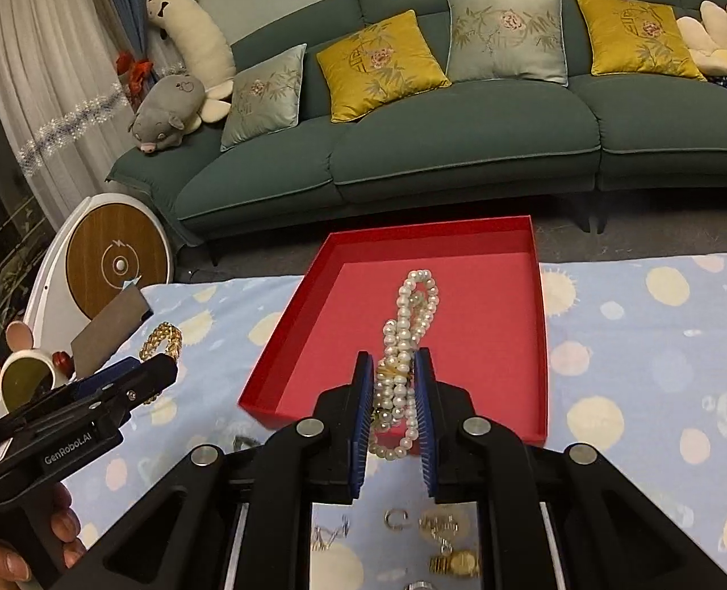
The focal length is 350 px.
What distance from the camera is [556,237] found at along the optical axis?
897 mm

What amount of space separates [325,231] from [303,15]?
1.01 m

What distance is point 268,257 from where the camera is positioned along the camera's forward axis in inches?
53.47

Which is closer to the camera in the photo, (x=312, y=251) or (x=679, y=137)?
(x=679, y=137)

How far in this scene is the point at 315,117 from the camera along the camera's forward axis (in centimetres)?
125.9

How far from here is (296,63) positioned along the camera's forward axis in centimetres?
115.5

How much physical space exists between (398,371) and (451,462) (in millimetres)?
58

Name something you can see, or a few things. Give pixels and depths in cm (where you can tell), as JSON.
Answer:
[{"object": "small hoop earring", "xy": [395, 518]}, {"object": "pearl necklace", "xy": [409, 344]}, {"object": "gold watch", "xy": [458, 560], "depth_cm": 17.7}]

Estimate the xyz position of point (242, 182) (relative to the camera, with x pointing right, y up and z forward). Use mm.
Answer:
(-391, 350, 1030)

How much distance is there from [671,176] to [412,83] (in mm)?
842

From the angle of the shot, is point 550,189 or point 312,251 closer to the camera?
point 550,189

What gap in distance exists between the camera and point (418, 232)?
387 mm

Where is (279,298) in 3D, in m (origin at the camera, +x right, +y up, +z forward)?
(-0.109, -0.005, 0.448)

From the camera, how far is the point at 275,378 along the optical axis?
32.4 centimetres

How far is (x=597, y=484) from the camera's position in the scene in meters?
0.05

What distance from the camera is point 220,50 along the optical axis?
4.519 ft

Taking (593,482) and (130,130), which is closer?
(593,482)

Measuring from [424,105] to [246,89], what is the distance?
813mm
